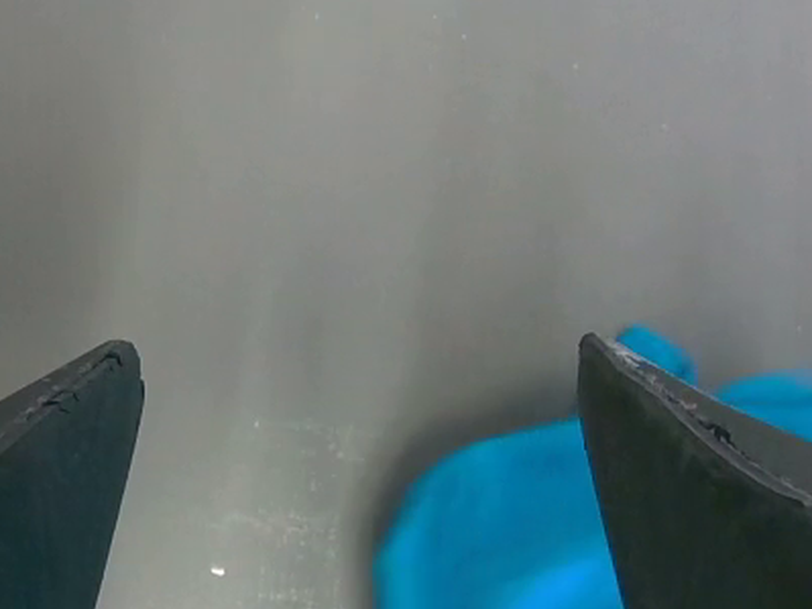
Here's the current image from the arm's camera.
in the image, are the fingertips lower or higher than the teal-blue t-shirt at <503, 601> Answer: higher
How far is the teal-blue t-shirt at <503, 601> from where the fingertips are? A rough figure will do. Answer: 15 cm
